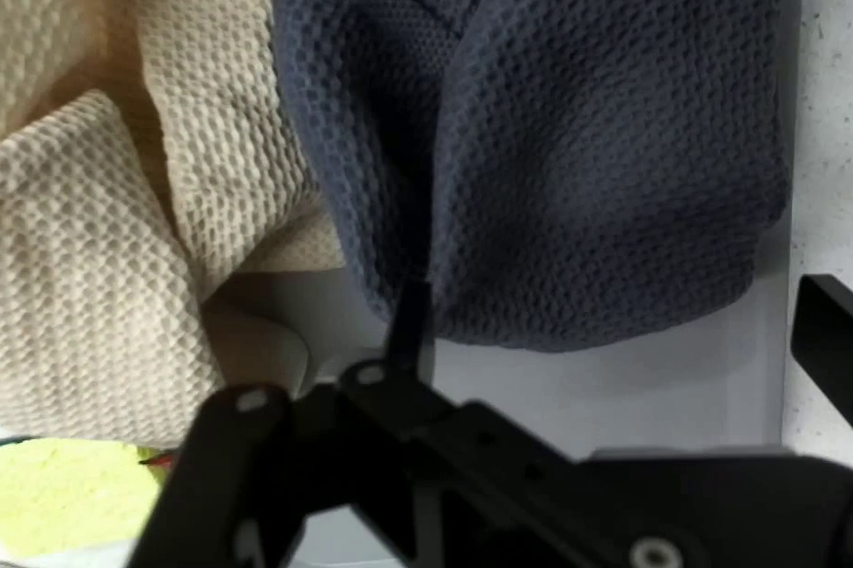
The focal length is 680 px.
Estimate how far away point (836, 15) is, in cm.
24.4
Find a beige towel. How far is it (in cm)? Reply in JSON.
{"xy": [115, 187], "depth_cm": 20.6}
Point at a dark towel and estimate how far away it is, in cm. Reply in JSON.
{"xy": [544, 150], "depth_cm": 21.0}
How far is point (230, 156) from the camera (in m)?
0.225
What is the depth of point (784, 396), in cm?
32.0
